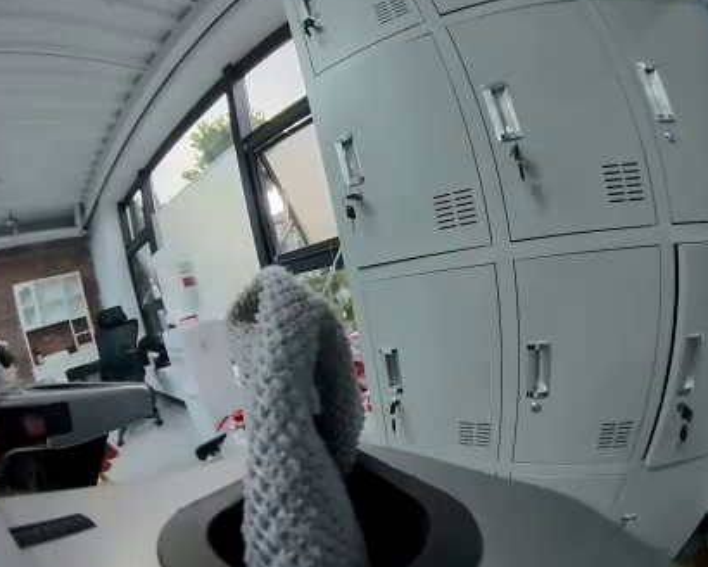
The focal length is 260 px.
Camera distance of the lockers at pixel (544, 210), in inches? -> 15.2 in
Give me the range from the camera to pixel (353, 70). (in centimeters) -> 48.5 cm
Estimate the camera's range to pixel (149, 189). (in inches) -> 94.2 in
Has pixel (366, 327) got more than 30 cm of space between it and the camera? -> yep
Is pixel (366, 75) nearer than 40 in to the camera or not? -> yep
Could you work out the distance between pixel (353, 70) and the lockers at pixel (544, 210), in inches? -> 18.5 in
